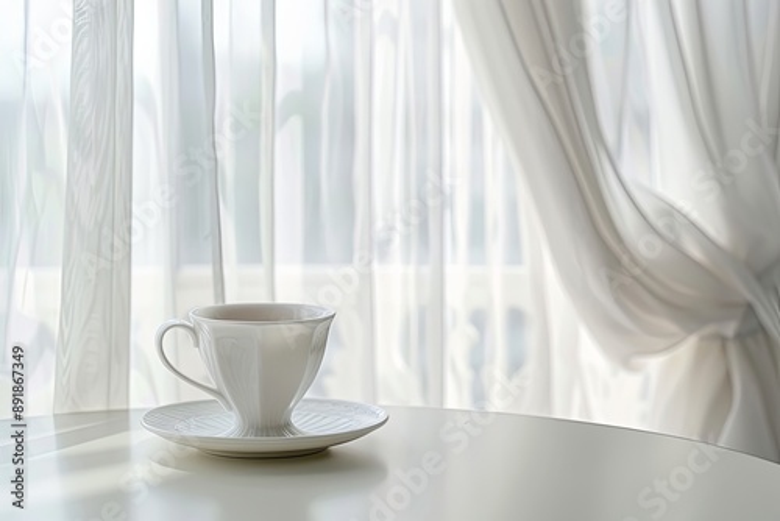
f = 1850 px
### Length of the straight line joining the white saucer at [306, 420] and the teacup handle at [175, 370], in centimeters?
8.9 cm

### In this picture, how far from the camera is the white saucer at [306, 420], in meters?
1.181 m

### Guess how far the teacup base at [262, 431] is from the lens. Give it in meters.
1.121 m

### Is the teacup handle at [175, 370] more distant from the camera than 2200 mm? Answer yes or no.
no

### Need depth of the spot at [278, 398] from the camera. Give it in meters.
1.116 m

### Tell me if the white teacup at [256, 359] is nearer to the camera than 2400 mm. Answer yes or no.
yes

